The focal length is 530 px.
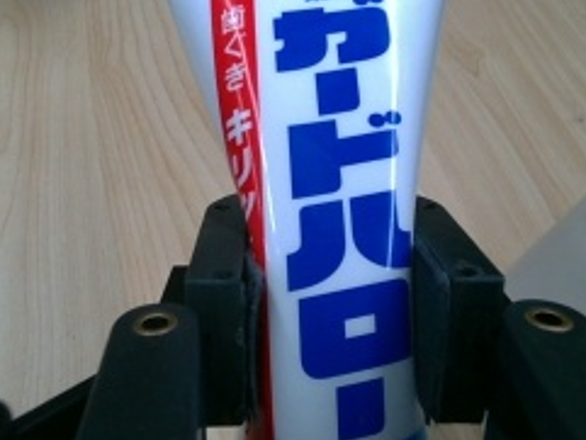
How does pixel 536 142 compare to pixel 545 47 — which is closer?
pixel 536 142

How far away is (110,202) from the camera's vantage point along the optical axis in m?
0.26

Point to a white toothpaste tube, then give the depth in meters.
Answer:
(336, 171), 0.081 meters

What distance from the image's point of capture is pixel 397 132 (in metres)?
0.08

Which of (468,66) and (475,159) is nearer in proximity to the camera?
(475,159)

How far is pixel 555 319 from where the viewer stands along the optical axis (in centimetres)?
7.1

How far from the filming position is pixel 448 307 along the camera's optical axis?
0.240 ft

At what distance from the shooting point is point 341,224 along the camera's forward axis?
0.270ft

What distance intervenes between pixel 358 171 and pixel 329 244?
0.040 feet

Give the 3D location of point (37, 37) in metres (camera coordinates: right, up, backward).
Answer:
(-0.151, 0.108, -0.302)

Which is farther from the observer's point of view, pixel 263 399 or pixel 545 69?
pixel 545 69

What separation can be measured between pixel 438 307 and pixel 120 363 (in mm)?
43

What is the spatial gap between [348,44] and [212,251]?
0.122ft

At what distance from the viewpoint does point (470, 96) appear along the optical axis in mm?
336

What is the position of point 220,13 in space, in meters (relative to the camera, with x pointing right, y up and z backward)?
(-0.011, 0.031, -0.078)

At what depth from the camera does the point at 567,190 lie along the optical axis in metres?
0.31

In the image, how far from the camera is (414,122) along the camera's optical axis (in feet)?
0.27
